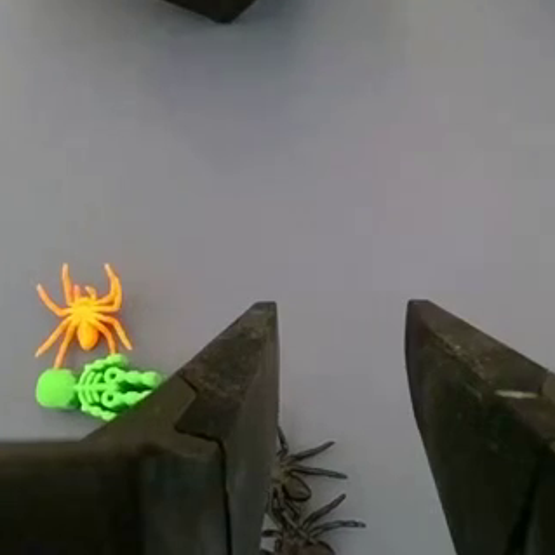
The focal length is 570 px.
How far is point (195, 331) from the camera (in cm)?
17.7
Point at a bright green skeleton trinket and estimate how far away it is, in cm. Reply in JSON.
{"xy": [108, 388], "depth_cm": 16.1}
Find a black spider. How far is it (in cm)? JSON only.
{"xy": [298, 531], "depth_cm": 14.8}
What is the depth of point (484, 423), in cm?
7.3
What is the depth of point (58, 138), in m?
0.214
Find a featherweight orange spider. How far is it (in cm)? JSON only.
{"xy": [86, 322], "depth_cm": 17.3}
